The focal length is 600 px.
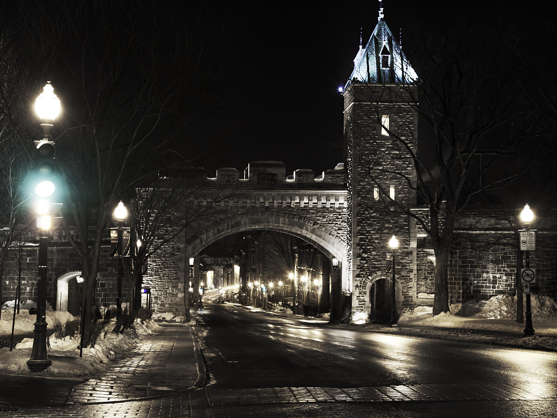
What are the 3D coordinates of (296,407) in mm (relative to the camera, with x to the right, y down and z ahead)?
(226, 2548, 7754)

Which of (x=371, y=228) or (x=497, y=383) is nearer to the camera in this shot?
(x=497, y=383)

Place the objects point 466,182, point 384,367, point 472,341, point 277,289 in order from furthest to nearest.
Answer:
1. point 277,289
2. point 466,182
3. point 472,341
4. point 384,367

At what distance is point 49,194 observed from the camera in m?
10.2

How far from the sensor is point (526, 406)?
7601mm

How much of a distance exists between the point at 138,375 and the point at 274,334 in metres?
12.5

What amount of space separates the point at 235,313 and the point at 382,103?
27.3 meters

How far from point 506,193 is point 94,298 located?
114ft

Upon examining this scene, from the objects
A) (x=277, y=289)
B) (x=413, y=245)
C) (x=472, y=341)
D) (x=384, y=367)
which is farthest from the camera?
(x=277, y=289)

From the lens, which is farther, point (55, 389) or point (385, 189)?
point (385, 189)

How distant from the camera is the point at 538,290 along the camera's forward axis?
1308 inches

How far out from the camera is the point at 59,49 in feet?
46.9

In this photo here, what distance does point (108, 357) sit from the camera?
1225 centimetres

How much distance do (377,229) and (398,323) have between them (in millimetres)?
7366

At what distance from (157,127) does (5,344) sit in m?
7.46

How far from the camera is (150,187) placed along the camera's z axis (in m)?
30.6

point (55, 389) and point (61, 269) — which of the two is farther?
point (61, 269)

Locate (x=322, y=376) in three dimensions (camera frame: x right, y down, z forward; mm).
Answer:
(755, 2899, 10437)

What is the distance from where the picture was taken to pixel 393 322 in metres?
28.5

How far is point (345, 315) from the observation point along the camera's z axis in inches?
1398

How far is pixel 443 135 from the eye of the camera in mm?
26342

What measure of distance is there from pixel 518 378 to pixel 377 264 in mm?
25606

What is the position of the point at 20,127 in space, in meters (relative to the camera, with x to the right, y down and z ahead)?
(-7.19, -2.26, 16.81)
